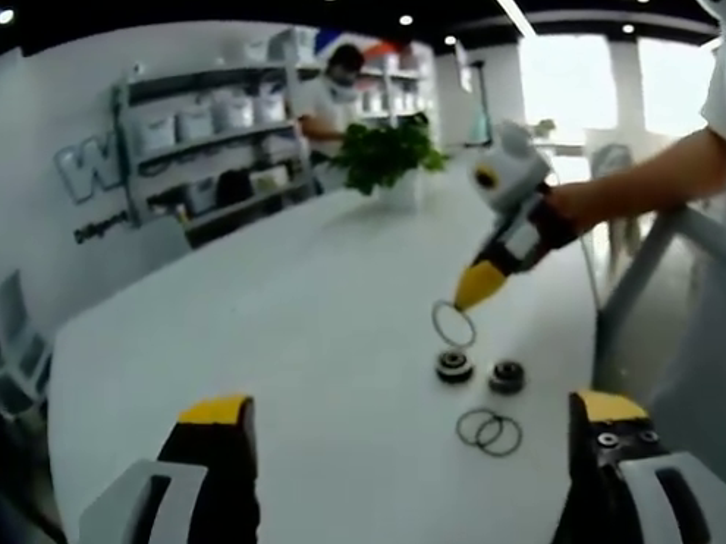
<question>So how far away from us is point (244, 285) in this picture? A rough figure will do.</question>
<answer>67 cm</answer>
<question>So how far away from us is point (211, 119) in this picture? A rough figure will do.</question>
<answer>192 cm</answer>
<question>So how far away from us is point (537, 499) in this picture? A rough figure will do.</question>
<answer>17 cm</answer>
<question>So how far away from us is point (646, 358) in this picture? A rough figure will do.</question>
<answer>20 cm</answer>
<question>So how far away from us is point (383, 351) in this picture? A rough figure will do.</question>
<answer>39 cm</answer>
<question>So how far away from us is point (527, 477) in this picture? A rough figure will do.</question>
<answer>19 cm</answer>
